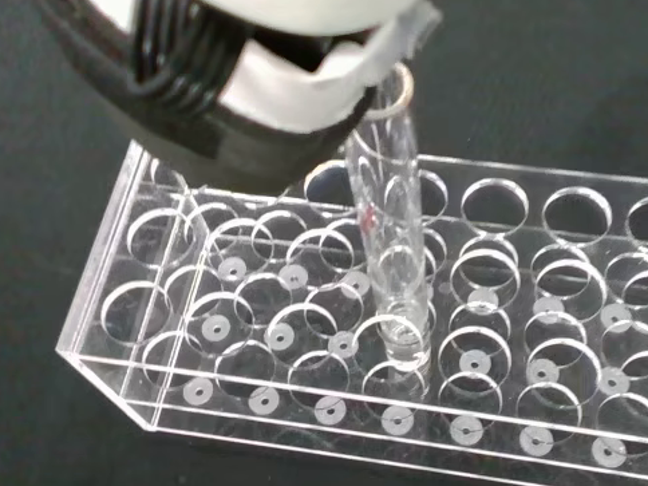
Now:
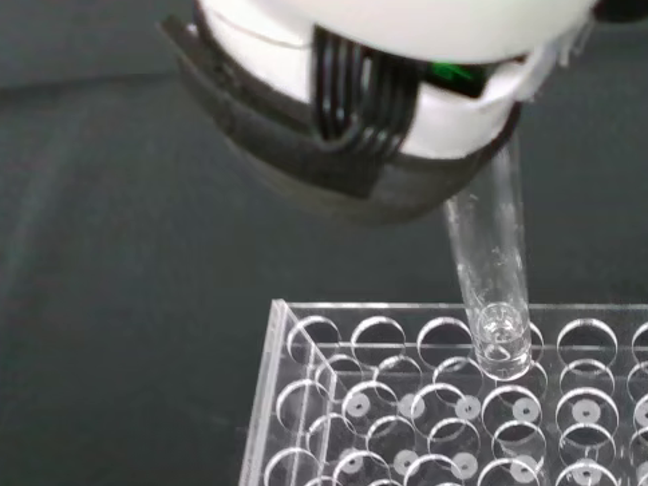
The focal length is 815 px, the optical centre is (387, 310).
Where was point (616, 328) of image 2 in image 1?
[529, 191]
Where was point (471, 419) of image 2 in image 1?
[357, 293]
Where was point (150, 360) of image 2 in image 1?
out of view
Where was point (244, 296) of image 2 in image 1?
[116, 141]
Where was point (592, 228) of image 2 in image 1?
[514, 115]
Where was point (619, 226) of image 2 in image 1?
[543, 117]
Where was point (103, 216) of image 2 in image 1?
out of view
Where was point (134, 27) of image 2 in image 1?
out of view
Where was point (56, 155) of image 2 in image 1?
out of view
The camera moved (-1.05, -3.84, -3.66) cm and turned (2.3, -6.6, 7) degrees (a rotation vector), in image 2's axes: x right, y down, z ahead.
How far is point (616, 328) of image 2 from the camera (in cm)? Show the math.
In image 1: (529, 191)
Lens distortion: small
With the camera's turn undone = (529, 191) rotated by (-2.3, 6.6, -7) degrees = (613, 199)
Shift in y = 199 - 328 = -129 px
Pixels from centre = 199 - 310 = -111 px
Depth = (focal length * move down - pixels from centre * move ahead) / shift = (815 * (-3.84) - (-111) * (-3.66)) / (-129) = (-3129.6 - 406.26) / (-129) = -3535.86 / (-129) = 27.4 cm
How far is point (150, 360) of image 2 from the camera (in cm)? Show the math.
In image 1: out of view, so can't triangulate
Estimated depth ≈ 39.0 cm
